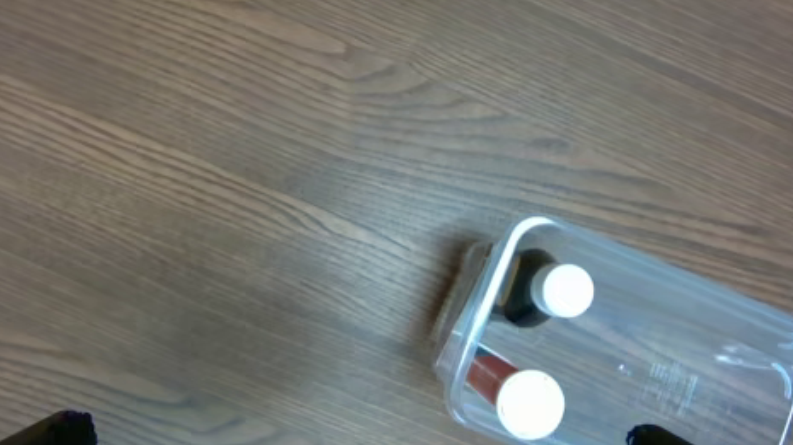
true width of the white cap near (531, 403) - 3 cm
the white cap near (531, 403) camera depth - 28 cm
